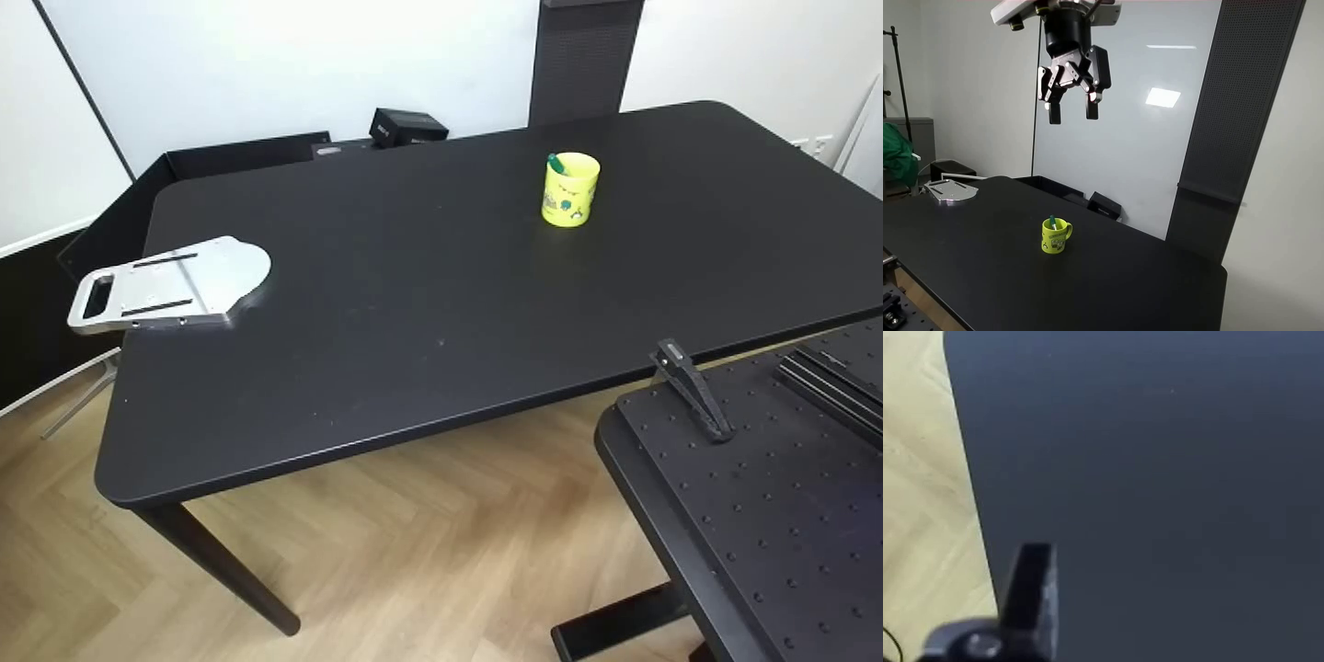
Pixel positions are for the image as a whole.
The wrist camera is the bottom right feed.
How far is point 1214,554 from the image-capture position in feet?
2.315

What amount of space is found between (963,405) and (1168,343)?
0.205 metres

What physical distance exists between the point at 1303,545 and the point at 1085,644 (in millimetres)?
238

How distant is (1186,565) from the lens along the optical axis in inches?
28.18

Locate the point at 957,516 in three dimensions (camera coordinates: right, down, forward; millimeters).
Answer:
(-304, 42, 1620)

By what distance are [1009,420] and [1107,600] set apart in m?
0.197

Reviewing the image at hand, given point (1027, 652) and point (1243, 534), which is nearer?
point (1027, 652)

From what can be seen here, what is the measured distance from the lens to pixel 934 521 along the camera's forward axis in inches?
64.54

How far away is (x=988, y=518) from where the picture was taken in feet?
2.487

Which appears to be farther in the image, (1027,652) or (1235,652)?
(1235,652)

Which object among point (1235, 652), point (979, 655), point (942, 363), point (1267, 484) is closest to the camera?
point (979, 655)

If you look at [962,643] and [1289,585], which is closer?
[962,643]

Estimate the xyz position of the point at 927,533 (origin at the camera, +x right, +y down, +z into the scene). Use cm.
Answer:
(-37.4, 7.8, 165.3)

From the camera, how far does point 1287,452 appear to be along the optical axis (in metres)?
0.659

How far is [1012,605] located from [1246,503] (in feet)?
1.874

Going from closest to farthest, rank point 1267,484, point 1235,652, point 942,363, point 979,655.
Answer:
point 979,655 → point 1267,484 → point 1235,652 → point 942,363

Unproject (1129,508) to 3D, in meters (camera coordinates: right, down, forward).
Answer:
(0.024, 0.011, 0.714)

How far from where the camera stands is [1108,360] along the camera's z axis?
0.679m

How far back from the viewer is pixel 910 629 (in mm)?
1742

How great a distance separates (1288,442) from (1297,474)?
0.095 ft

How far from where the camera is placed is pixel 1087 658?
77.5 centimetres

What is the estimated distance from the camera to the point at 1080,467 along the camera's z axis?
71.5cm

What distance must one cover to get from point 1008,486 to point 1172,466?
16.2 cm
